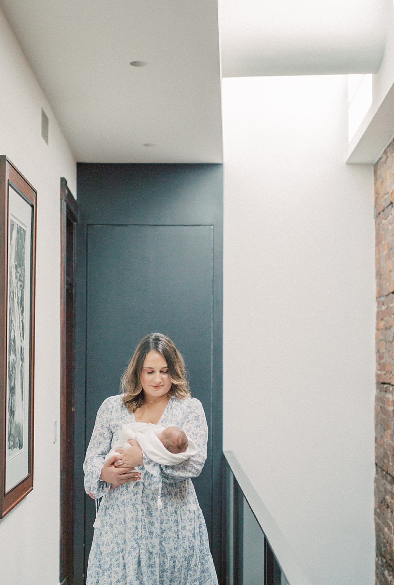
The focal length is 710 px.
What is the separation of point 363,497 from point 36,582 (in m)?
2.46

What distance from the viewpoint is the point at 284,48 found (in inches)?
152

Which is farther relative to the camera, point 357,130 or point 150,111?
point 357,130

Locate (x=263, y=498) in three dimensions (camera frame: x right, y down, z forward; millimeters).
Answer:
(454, 1398, 4767)

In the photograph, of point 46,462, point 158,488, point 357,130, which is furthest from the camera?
point 357,130

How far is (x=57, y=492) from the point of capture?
12.6 ft

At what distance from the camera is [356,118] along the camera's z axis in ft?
15.0

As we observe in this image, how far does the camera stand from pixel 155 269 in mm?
4796

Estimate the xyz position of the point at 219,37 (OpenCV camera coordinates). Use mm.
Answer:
(93, -1084, 3125)

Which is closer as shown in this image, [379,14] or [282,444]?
[379,14]

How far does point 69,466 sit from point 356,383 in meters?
2.01

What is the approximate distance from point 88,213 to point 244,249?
1101 mm

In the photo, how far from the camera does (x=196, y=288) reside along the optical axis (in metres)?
4.82

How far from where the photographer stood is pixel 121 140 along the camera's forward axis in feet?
14.1

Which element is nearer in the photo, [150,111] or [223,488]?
[150,111]

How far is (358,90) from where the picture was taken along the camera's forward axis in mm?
4564

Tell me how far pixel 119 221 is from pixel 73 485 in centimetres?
180

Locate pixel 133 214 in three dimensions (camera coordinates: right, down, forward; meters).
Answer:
(-0.43, -0.52, 4.82)

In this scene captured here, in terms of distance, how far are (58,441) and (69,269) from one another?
1.24m

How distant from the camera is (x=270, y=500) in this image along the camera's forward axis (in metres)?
4.79

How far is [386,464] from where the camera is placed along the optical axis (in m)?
4.40

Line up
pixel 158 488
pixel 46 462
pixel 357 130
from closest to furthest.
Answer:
pixel 158 488 < pixel 46 462 < pixel 357 130

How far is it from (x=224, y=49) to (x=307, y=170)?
4.62 feet
